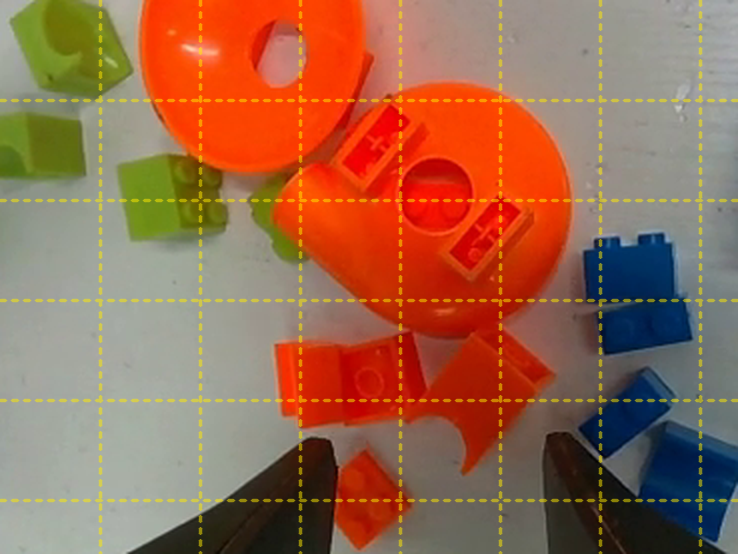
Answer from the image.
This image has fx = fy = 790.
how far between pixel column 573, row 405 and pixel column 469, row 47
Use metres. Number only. 0.07
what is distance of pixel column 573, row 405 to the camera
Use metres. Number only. 0.15
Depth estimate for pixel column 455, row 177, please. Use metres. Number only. 0.14
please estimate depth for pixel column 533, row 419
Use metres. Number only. 0.15
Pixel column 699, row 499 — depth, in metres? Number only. 0.14
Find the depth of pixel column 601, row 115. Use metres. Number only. 0.14
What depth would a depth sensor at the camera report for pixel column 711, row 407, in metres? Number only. 0.14
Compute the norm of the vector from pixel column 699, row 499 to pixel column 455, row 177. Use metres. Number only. 0.07
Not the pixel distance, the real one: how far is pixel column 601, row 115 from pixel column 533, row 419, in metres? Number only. 0.06
